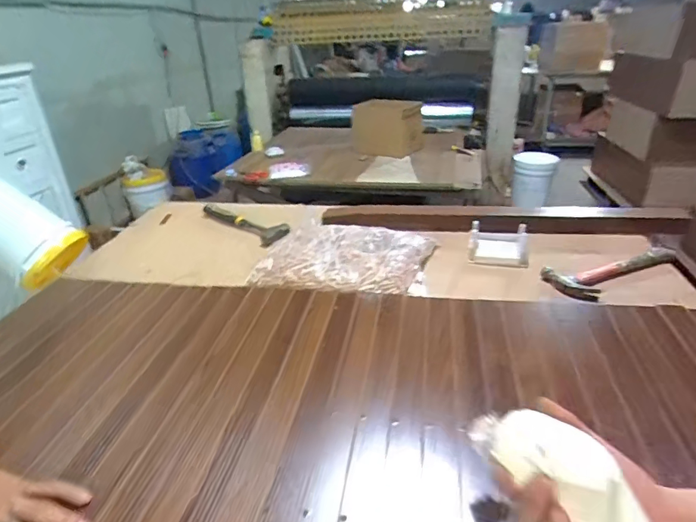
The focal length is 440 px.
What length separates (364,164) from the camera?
7.125 ft

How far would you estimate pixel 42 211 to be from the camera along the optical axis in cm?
168.4

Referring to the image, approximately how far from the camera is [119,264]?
983mm

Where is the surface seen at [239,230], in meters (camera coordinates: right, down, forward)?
(-0.252, -0.070, 1.031)

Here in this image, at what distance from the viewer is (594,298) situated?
74.9 centimetres

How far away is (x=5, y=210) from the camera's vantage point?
63.97 inches

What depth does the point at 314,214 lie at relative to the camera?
1112 mm

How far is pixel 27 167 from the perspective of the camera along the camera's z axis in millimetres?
1972

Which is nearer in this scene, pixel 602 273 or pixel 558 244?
pixel 602 273

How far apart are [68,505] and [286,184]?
1.77 m

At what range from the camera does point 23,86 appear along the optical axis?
1.90 m

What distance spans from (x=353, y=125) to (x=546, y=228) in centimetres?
203.8

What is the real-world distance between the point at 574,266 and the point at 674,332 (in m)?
0.27

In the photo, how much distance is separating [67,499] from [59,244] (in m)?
1.46

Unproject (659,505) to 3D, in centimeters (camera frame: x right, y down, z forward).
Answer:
(24.0, 18.9, 34.2)

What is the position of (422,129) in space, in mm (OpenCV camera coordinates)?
(456, -805, 2698)

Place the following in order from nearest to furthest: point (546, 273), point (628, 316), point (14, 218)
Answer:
point (628, 316)
point (546, 273)
point (14, 218)

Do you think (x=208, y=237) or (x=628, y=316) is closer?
(x=628, y=316)

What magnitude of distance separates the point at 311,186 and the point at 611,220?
136.7 centimetres

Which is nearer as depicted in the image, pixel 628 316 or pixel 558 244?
pixel 628 316

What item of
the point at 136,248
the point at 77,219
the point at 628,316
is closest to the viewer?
the point at 628,316

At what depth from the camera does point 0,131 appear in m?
1.86

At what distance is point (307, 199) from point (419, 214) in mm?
1263
